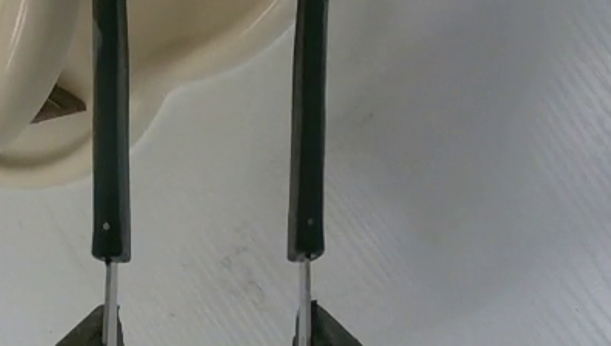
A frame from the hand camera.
How far away from the viewer does the surface at [476, 46] sit? I need it in cm.
=> 24.6 centimetres
How far away from the viewer does the surface at [348, 120] sit? I need it in cm.
=> 26.2 centimetres
How far away from the viewer does the surface at [190, 186] sit? I need it in cm.
=> 28.7 centimetres
